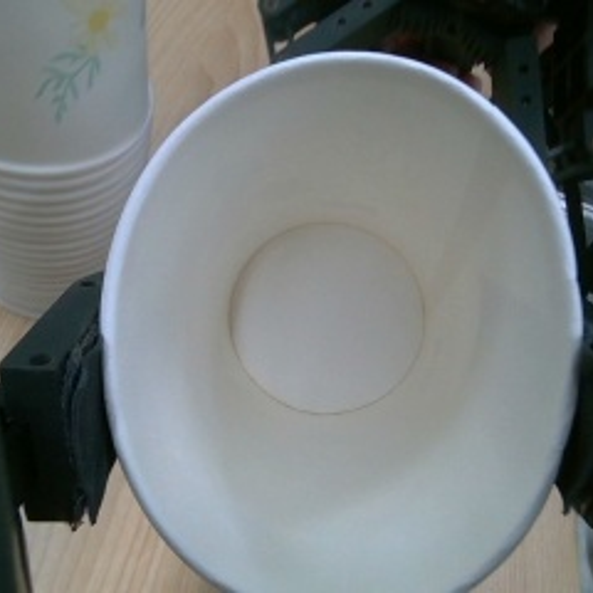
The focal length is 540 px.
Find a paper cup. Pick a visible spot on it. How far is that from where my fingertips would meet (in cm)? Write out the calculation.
Where the fingertips would meet: at (304, 306), depth ≈ 11.2 cm
Paper cup: at (337, 334), depth ≈ 14.0 cm
Ahead = object depth - fingertip depth = 14.0 - 11.2 = 2.8 cm
Right of the fingertips ≈ 1.1 cm
Down from the fingertips ≈ 0.8 cm
Straight-line distance = √(ahead² + right² + down²) = √(2.8² + 1.1² + 0.8²) = 3.1 cm
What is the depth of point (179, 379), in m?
0.099
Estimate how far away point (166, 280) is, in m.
0.095
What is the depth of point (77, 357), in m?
0.075
